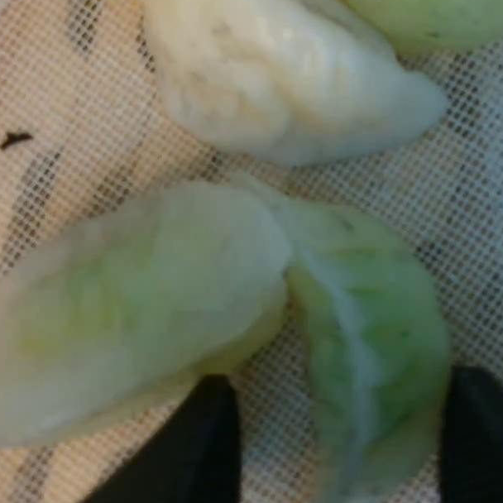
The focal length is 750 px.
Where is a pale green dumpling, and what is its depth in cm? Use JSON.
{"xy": [133, 308], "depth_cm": 10.0}
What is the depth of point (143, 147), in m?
0.12
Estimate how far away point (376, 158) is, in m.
0.12
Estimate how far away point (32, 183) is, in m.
0.13
